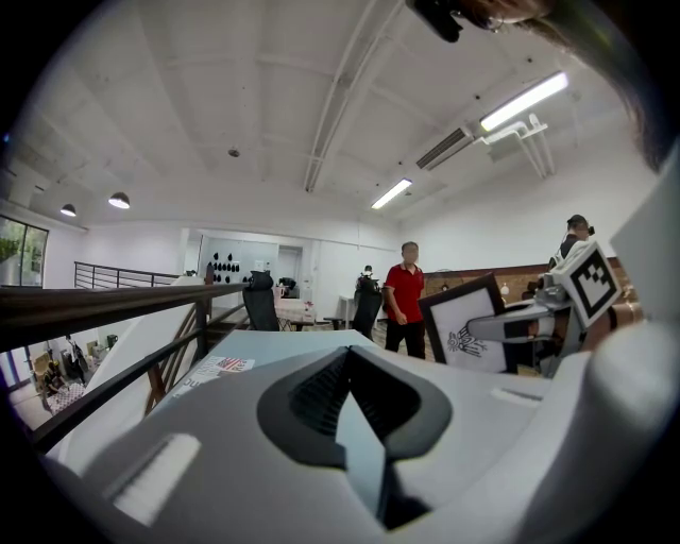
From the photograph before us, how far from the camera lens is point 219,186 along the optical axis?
289.3 centimetres

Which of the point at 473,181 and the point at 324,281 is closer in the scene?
the point at 473,181

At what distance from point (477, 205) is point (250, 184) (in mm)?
4775

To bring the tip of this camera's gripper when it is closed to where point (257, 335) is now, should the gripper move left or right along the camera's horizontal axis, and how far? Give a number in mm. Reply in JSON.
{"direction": "left", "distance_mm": 475}

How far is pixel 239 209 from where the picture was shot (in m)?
3.076

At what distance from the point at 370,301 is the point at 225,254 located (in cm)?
477.0

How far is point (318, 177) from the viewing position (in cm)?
313.4

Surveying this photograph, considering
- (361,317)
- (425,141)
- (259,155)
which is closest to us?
(361,317)

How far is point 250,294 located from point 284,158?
9.683 ft

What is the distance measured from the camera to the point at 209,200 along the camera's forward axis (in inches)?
110.93

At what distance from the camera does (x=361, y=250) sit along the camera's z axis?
404.8 cm

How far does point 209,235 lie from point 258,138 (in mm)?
3406

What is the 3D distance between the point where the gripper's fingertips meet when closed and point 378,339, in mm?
3072

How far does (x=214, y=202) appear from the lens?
112.52 inches

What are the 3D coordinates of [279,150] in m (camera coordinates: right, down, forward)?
(-1.124, -2.163, 2.414)

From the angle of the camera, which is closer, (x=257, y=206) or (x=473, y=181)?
(x=473, y=181)

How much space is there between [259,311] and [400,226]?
4.311 meters

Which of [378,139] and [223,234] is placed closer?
[378,139]

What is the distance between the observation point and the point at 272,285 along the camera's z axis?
1457mm

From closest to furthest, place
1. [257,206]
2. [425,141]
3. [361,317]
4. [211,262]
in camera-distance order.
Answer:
1. [361,317]
2. [425,141]
3. [257,206]
4. [211,262]

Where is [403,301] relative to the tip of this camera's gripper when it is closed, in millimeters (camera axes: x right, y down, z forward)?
(584, 262, 1344)

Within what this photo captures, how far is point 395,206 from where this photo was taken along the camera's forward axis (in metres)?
3.861

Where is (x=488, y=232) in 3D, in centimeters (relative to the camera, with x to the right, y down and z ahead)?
(252.2, -62.4, 213.1)

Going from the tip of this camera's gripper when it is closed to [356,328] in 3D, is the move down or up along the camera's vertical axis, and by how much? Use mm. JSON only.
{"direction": "down", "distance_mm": 635}

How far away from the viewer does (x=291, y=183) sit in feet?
11.533

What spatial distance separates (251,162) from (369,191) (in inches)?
107.11

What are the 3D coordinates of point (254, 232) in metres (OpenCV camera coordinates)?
(-1.920, -0.801, 3.217)
